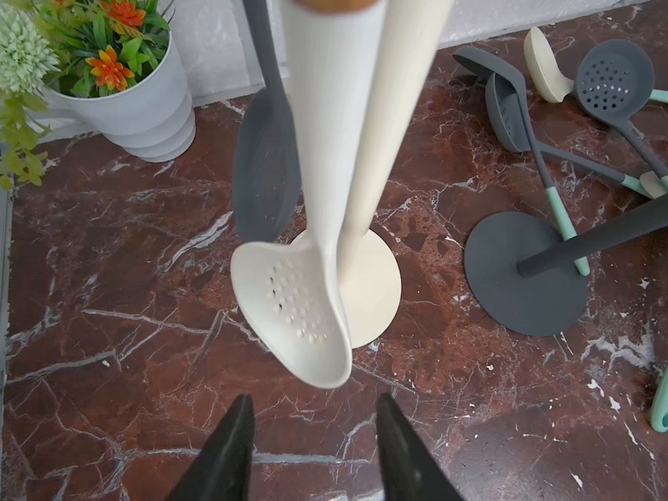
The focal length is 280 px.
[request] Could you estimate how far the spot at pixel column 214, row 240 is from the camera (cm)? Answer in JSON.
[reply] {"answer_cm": 33}
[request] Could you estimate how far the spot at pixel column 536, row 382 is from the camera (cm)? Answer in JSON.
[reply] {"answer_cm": 31}
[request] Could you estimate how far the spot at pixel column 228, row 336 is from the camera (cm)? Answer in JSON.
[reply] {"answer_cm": 30}
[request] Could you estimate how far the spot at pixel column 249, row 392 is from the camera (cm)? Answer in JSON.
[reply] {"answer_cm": 28}
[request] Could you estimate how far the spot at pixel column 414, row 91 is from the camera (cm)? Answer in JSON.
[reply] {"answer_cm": 8}
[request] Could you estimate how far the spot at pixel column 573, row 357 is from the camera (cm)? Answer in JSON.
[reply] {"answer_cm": 32}
